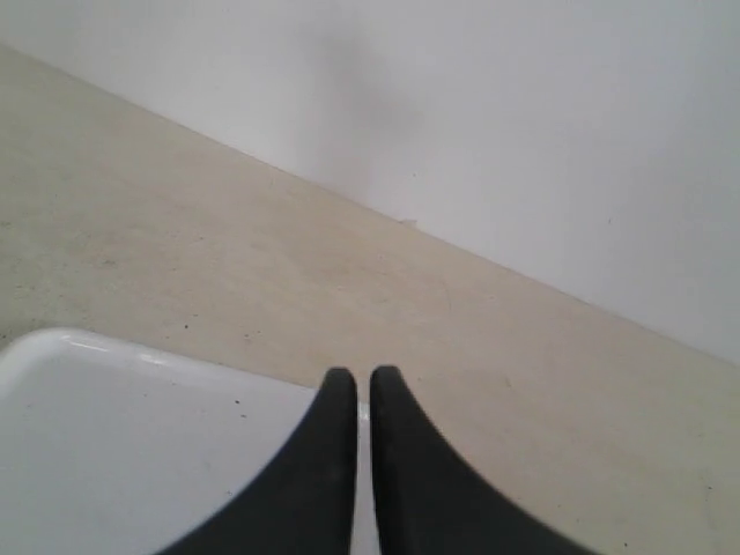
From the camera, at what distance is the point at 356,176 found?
74.0cm

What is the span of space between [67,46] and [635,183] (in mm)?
812

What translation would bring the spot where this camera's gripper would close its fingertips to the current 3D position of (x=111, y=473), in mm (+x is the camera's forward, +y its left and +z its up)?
(196, 142, -87)

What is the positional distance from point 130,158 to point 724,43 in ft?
2.081

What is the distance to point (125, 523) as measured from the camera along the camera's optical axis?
0.964 feet

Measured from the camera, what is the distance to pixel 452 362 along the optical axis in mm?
494

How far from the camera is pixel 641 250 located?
62.4 centimetres

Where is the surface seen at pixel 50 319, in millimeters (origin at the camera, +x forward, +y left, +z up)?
(410, 226, -47)

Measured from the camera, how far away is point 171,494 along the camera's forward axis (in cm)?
31.6

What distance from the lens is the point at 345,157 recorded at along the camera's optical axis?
29.00 inches

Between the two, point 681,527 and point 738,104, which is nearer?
point 681,527

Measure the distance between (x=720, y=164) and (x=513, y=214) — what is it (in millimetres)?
208

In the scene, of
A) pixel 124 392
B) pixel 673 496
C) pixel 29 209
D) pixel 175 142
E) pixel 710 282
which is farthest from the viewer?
pixel 175 142

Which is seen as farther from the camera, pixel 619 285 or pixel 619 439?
pixel 619 285

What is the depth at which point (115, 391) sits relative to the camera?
0.367m

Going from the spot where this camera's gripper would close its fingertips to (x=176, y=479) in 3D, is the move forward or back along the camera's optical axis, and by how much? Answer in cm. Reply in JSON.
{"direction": "forward", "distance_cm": 20.4}

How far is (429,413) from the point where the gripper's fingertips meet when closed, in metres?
0.323

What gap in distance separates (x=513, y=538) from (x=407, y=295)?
51.4 centimetres

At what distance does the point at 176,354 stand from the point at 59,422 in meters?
0.086

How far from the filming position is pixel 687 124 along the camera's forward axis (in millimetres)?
559

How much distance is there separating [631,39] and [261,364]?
45.8 cm

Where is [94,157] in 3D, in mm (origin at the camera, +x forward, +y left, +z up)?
(660, 314, 111)

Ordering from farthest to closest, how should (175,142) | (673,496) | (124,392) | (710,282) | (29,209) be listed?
(175,142), (710,282), (29,209), (673,496), (124,392)

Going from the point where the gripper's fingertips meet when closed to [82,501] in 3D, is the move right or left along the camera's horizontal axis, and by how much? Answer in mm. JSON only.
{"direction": "left", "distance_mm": 149}

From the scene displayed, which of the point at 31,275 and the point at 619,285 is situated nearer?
the point at 31,275

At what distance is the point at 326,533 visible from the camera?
2.50 inches

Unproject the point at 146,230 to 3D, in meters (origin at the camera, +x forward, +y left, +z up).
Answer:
(0.550, 0.213, 0.023)
